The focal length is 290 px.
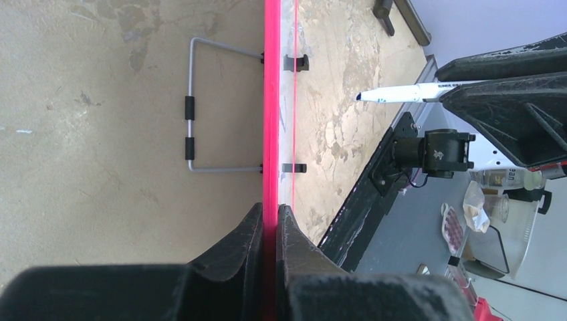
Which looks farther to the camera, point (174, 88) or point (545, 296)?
point (545, 296)

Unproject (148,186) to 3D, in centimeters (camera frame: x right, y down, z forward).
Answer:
(-14.8, 2.5, 30.3)

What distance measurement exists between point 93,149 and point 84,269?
0.287 meters

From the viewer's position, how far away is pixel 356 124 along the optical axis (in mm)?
536

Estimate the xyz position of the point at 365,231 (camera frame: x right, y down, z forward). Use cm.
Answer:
(15.1, 13.3, 56.0)

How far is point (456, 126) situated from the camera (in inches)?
31.79

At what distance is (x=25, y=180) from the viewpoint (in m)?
0.239

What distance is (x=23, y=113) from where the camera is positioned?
23.6 cm

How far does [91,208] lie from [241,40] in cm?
25.6

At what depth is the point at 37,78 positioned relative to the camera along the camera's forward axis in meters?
0.242

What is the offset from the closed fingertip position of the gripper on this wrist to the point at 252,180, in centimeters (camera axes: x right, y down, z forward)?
(-4.0, -0.1, 24.0)

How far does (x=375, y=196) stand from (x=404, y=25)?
38.6 cm

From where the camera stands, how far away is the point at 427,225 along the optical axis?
0.744 m

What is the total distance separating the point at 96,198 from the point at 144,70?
13.7 centimetres

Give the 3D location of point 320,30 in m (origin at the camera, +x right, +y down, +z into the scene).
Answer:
(0.053, -0.214, 0.462)

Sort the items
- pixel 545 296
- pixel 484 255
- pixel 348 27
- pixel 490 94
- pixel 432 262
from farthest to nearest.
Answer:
1. pixel 545 296
2. pixel 484 255
3. pixel 432 262
4. pixel 348 27
5. pixel 490 94

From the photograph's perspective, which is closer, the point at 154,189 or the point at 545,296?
the point at 154,189

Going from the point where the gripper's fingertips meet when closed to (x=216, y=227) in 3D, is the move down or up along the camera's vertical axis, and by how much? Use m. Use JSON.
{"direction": "down", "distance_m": 0.055}

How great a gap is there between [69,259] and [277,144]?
265 millimetres

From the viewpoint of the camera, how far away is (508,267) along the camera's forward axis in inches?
44.86

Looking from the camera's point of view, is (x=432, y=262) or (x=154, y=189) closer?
(x=154, y=189)

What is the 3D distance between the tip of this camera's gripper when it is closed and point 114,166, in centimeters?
21.2

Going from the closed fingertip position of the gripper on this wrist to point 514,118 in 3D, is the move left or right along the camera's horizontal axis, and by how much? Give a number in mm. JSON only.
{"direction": "right", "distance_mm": 126}

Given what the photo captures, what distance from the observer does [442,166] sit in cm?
49.8

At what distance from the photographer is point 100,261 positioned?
27.7 cm

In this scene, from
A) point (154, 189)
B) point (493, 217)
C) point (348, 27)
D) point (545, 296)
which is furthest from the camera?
point (545, 296)

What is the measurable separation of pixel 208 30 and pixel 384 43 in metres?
0.392
